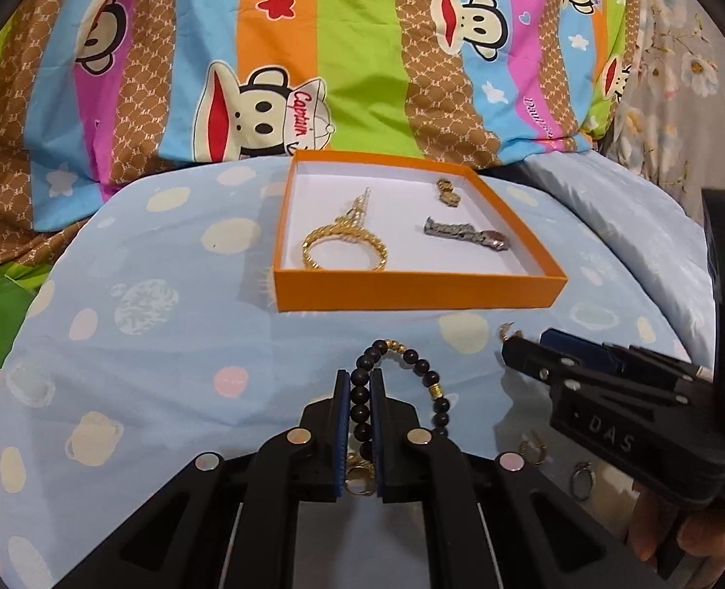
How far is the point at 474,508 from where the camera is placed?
50 mm

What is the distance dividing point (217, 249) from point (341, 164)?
174 mm

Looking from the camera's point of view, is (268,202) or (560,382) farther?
(268,202)

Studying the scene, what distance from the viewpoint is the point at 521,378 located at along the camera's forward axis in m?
0.159

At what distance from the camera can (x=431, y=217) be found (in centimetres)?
28.0

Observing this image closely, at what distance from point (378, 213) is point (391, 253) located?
0.060m

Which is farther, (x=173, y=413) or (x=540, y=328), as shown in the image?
(x=540, y=328)

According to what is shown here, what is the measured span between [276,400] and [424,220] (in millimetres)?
209

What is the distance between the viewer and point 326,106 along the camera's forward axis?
39.9cm

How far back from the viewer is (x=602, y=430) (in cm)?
6.9

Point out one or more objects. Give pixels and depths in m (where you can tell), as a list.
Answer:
- earring (535, 452): 0.125 m
- gold bracelet (344, 249)
- silver watch (466, 232): 0.256 m
- ring (581, 479)
- black bead bracelet (411, 357)
- orange box (418, 291): 0.176 m

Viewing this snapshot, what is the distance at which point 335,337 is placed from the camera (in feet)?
0.551

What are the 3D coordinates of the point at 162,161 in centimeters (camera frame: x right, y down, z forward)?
(-29.5, -19.9, 34.2)

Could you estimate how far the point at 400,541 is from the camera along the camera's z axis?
0.095 m

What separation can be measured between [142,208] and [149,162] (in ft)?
0.549

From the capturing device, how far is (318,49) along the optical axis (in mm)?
357

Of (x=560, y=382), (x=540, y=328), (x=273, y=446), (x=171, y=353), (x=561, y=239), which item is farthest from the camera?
(x=561, y=239)

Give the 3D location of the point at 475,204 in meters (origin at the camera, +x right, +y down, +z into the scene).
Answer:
(0.129, -0.103, 0.315)
